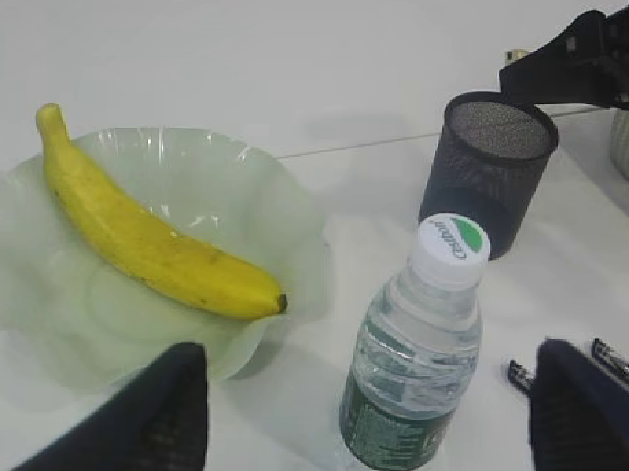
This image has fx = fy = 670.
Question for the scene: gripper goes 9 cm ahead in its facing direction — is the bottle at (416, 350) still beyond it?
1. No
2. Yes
2.
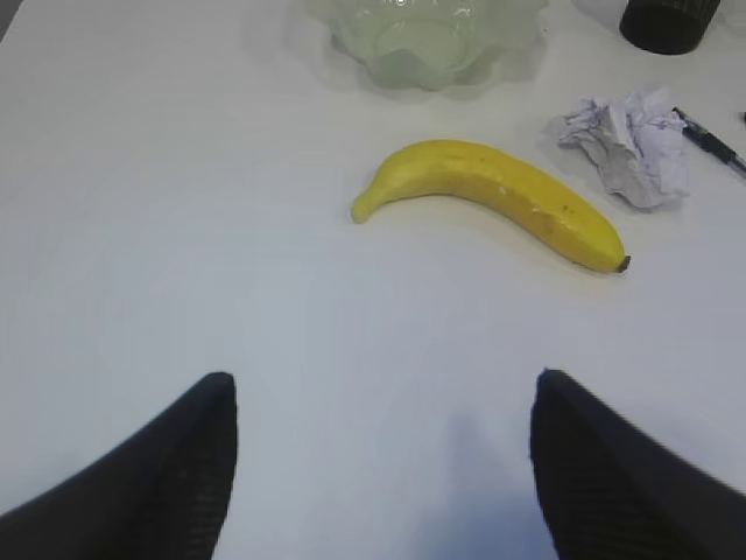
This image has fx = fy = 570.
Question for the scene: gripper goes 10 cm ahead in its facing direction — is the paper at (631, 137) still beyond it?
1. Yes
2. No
1.
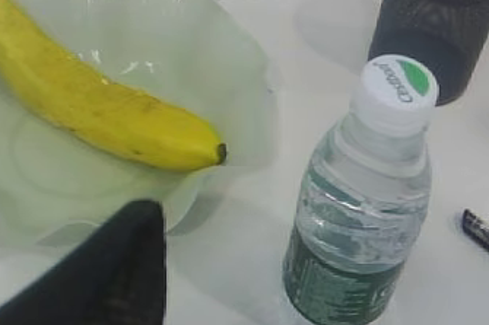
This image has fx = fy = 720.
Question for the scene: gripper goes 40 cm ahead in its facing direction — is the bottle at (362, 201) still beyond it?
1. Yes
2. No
2.
